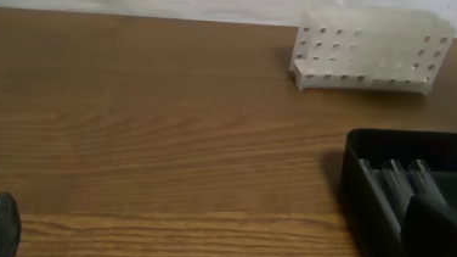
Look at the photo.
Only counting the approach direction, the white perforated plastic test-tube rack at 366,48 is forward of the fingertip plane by 373 millimeters.
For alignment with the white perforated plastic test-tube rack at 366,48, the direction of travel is right.
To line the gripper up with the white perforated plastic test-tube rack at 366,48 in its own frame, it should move 180 millimeters to the right and 109 millimeters down.
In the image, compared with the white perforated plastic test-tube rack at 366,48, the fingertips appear lower.
